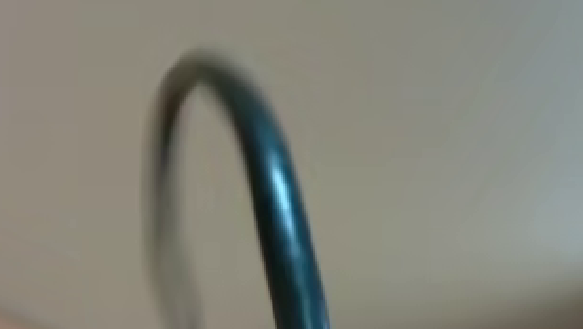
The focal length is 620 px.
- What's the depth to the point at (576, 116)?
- 650 mm
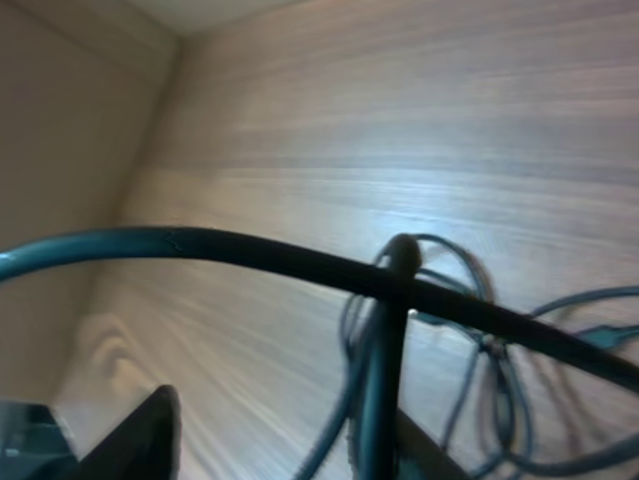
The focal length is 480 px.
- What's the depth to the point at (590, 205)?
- 360 mm
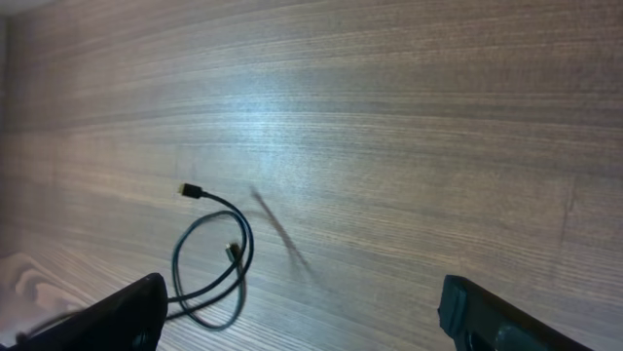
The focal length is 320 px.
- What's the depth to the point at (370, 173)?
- 349 mm
